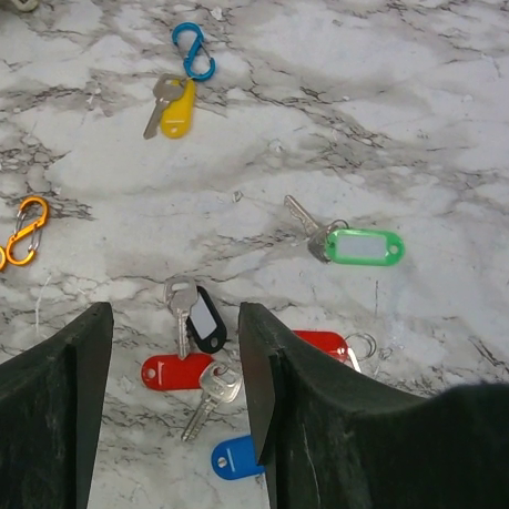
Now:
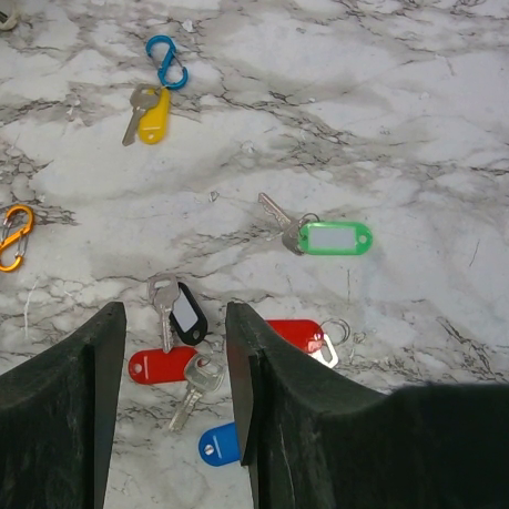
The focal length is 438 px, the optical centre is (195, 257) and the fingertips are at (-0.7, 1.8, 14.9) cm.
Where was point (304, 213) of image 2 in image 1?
[333, 219]
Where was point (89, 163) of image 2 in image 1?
[108, 155]
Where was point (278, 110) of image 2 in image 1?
[310, 107]
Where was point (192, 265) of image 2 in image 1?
[212, 268]
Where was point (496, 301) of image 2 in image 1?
out of view
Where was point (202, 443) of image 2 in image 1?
[215, 454]
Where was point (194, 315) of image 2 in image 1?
[213, 321]
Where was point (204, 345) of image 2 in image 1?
[222, 353]
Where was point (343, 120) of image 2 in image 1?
[378, 121]
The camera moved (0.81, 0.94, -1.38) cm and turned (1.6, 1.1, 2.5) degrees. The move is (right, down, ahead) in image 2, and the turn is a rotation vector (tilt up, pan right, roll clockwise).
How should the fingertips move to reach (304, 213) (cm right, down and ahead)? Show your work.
In image 1: (333, 219)
Lens distortion: small
With the camera's turn undone = (333, 219) rotated by (-1.6, -1.1, -2.5) degrees = (322, 226)
Parallax in x = 322 − 304 = 18 px
Pixels from centre = 322 − 195 = 127 px
Depth = (focal length × move right − pixels from centre × move ahead) / parallax = (438 × 0.81 − 127 × (-1.38)) / 18 = (354.78 − (-175.26)) / 18 = 530.04 / 18 = 29.4 cm
Right of the camera = (x − centre x) × depth / focal length = (304 − 195) × 29.4 / 438 = 7.3 cm
Down from the camera = (y − centre y) × depth / focal length = (213 − 257) × 29.4 / 438 = -3.0 cm
Offset = (right, down, depth) − fingertips = (7.3, -3.0, 29.4) − (-0.7, 1.8, 14.9) = (8.0, -4.8, 14.5) cm
If I closed now, would that point be between the fingertips? no
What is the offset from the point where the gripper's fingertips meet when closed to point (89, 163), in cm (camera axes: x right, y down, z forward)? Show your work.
In image 1: (108, 155)
Lens distortion: small
With the camera's turn undone = (108, 155) rotated by (-1.6, -1.1, -2.5) degrees = (96, 171)
Parallax in y = 171 − 163 = 8 px, too small to triangulate
Depth by eye ≈ 33.5 cm
Right of the camera = (x − centre x) × depth / focal length = (89 − 195) × 33.5 / 438 = -8.1 cm
Down from the camera = (y − centre y) × depth / focal length = (163 − 257) × 33.5 / 438 = -7.2 cm
Offset = (right, down, depth) − fingertips = (-8.1, -7.2, 33.5) − (-0.7, 1.8, 14.9) = (-7.4, -9.0, 18.6) cm
If I closed now, would that point be between the fingertips? no
